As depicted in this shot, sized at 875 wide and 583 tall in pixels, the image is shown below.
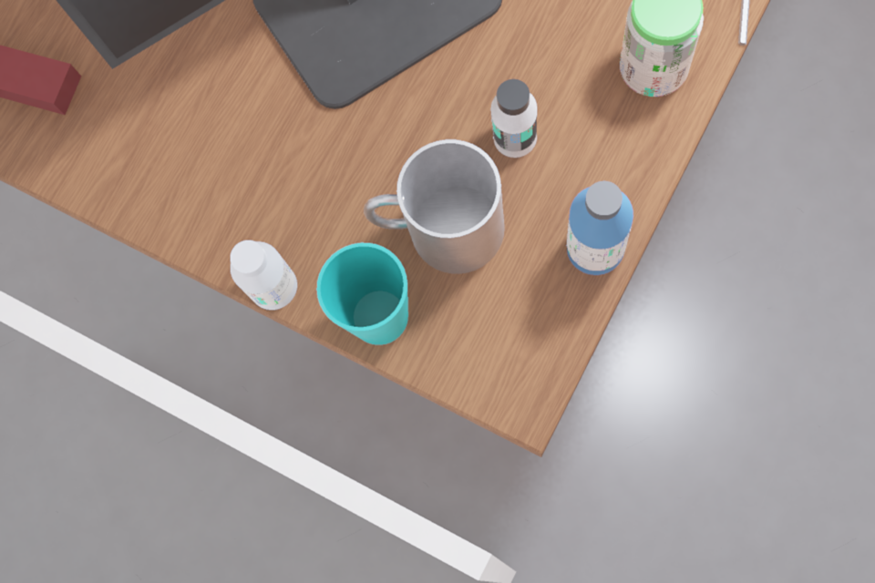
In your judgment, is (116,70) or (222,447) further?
(222,447)

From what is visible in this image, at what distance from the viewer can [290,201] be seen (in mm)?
1090

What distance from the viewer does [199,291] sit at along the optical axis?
1.873m

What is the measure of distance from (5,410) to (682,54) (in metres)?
1.332

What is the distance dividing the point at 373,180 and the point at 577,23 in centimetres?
26.0

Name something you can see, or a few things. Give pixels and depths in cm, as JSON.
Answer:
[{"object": "cup", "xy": [365, 292], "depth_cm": 104.9}, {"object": "bottle", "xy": [262, 274], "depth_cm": 98.5}]

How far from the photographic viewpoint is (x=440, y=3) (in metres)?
1.120

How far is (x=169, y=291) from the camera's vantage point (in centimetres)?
187.8

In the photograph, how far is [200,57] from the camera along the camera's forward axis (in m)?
1.139

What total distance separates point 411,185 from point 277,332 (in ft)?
2.907

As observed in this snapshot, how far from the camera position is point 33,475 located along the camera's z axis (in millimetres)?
1817

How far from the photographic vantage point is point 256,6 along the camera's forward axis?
3.732 ft

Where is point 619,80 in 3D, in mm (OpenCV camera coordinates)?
(179, -208, 1092)

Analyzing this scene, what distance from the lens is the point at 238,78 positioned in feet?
3.704

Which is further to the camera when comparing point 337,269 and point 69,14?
point 337,269

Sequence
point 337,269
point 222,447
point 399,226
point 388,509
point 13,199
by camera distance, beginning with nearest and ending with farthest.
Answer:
point 388,509, point 337,269, point 399,226, point 222,447, point 13,199

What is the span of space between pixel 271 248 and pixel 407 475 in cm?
83.8

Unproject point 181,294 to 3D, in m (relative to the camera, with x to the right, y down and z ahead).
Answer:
(-0.432, 0.005, 1.875)
